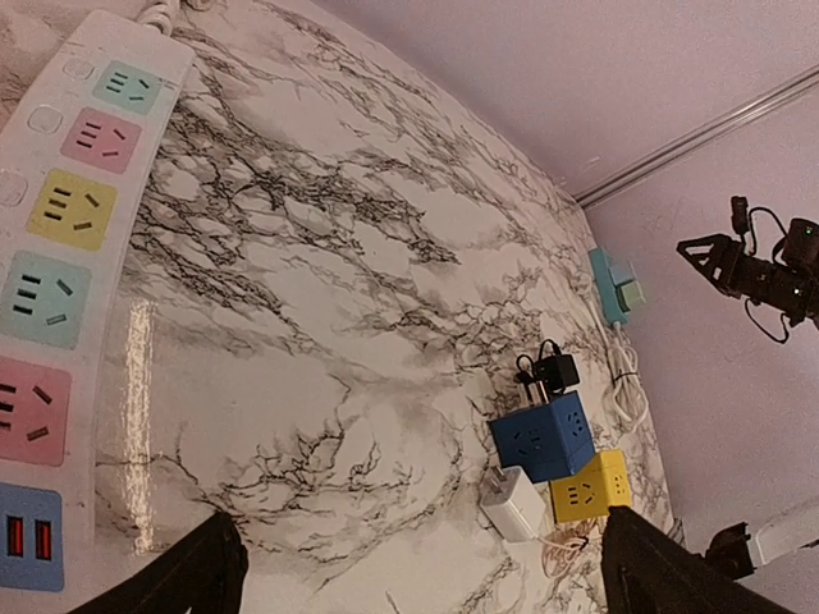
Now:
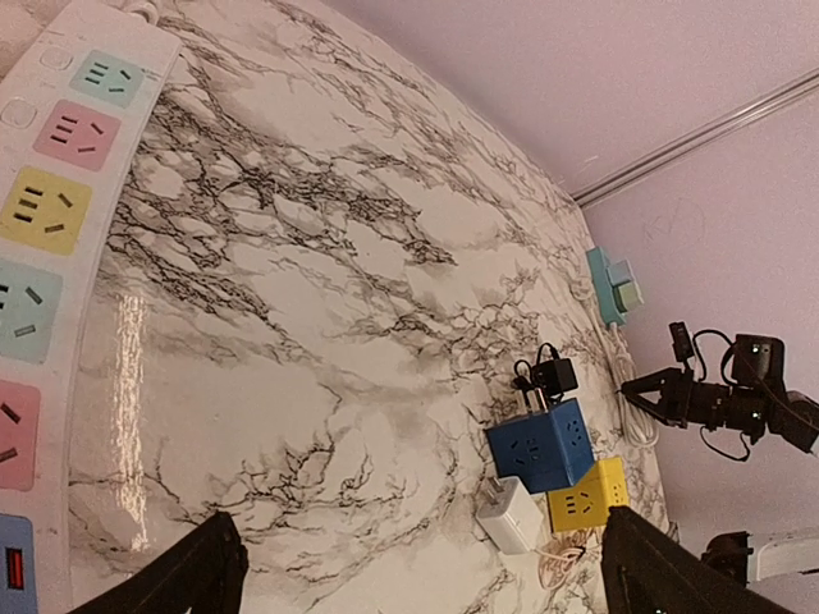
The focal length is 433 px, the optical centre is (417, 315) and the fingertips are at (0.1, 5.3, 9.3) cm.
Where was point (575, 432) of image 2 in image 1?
[576, 424]
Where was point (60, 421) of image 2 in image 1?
[89, 404]
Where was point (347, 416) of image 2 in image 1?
[356, 405]
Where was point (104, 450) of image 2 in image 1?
[127, 434]
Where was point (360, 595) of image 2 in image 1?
[368, 577]
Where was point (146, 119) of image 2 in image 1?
[164, 126]
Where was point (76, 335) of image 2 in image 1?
[104, 325]
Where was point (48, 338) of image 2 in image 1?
[79, 327]
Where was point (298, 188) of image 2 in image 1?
[307, 191]
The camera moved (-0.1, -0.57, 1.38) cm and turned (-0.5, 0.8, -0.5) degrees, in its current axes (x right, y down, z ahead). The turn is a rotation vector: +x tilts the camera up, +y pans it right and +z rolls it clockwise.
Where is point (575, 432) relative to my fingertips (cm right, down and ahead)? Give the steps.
Match in image 1: (576, 424)
Lens distortion: too large to triangulate
Depth by eye ≈ 30.6 cm
Right of the camera ≈ 12.0 cm
Down from the camera ≈ 8.9 cm
From the fingertips = (right, down, depth) − fingertips = (12.0, 8.9, 30.6) − (0.1, 5.3, 9.3) = (11.9, 3.6, 21.3) cm
If I closed now, would that point be between the fingertips? no
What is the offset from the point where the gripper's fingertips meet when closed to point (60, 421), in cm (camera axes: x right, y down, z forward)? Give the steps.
Match in image 1: (89, 404)
Lens distortion: too large to triangulate
Depth by eye ≈ 10.4 cm
Right of the camera ≈ -11.5 cm
Down from the camera ≈ 3.4 cm
From the fingertips = (right, down, depth) − fingertips = (-11.5, 3.4, 10.4) − (0.1, 5.3, 9.3) = (-11.6, -1.9, 1.1) cm
If I closed now, would that point be between the fingertips? no
